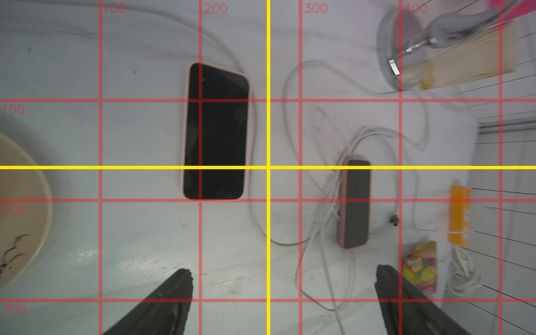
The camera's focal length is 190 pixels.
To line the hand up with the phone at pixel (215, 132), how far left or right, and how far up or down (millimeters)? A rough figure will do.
left by 70 mm, then up by 22 mm

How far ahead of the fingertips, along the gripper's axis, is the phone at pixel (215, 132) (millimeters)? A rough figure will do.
154 mm

